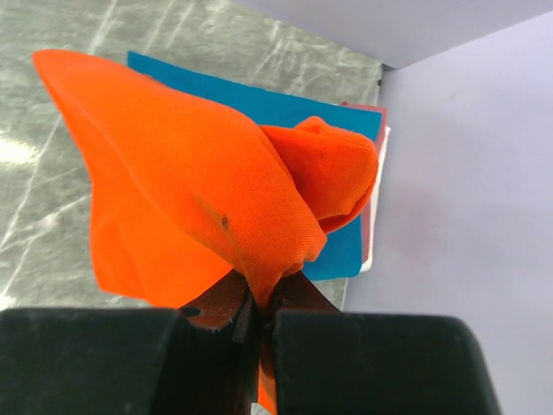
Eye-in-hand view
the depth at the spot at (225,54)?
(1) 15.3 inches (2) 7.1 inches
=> (1) 15.3 inches
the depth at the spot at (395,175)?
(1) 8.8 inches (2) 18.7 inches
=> (2) 18.7 inches
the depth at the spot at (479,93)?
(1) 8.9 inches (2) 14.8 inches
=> (2) 14.8 inches
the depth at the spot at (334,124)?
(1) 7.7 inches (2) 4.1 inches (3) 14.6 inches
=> (3) 14.6 inches
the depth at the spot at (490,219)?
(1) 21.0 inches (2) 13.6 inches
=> (2) 13.6 inches
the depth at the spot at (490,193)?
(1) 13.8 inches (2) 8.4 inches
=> (1) 13.8 inches
